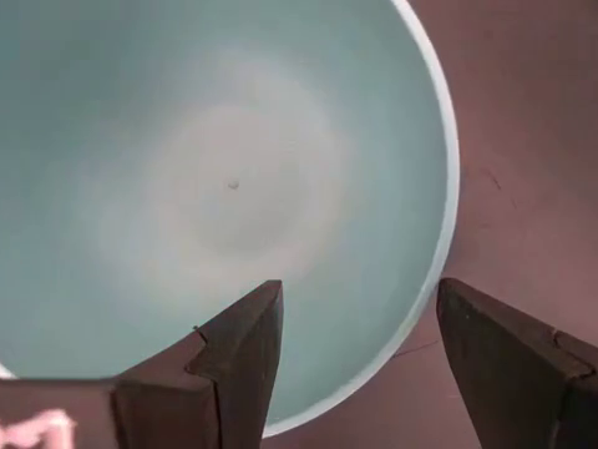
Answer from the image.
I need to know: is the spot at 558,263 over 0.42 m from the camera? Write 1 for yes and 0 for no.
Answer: 0
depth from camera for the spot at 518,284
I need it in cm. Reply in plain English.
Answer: Seen from the camera, the spot at 518,284 lies at a depth of 17.2 cm.
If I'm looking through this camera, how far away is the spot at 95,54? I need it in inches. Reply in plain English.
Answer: The spot at 95,54 sits 5.8 in from the camera.
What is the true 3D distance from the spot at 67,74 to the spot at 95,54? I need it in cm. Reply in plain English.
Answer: The estimated distance from the spot at 95,54 to the spot at 67,74 is 1.2 cm.
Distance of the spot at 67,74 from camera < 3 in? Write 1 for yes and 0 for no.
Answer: 0
